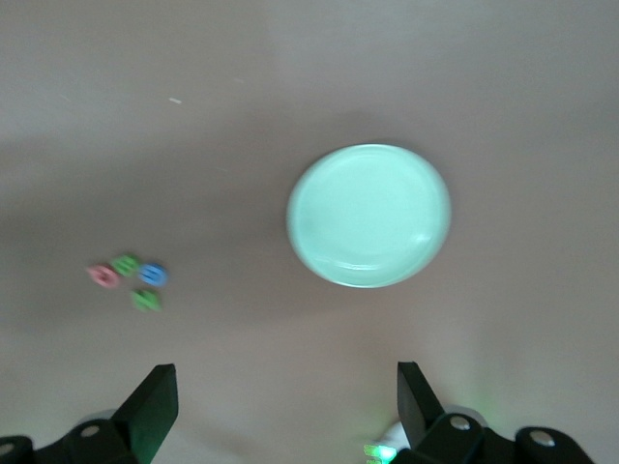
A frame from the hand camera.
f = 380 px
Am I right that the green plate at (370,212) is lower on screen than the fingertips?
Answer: no
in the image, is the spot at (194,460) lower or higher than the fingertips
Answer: lower
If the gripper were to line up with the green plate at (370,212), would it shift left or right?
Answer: right
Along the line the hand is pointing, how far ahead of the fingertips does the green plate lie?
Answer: 341 mm
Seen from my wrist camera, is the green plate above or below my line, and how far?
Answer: 49 mm up
